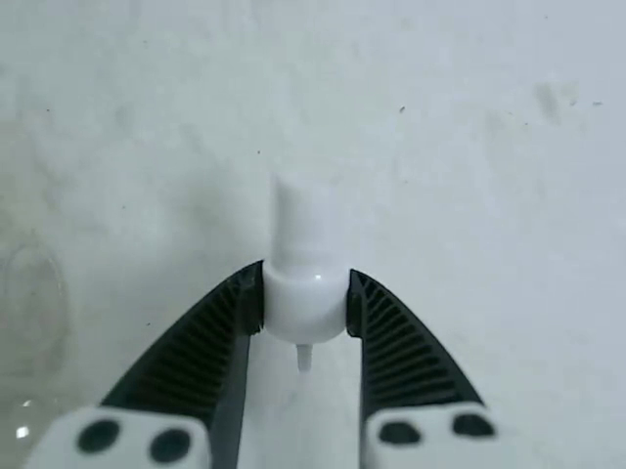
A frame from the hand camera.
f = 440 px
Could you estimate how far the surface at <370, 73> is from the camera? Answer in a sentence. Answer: The surface at <370, 73> sits 224 millimeters from the camera.
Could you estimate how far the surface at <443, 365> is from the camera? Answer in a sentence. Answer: The surface at <443, 365> sits 95 millimeters from the camera.
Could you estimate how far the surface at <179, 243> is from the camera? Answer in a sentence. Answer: The surface at <179, 243> sits 203 millimeters from the camera.
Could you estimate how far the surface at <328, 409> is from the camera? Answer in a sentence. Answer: The surface at <328, 409> sits 197 millimeters from the camera.
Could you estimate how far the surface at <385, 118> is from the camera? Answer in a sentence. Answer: The surface at <385, 118> sits 224 millimeters from the camera.
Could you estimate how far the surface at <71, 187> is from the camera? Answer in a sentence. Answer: The surface at <71, 187> sits 203 millimeters from the camera.
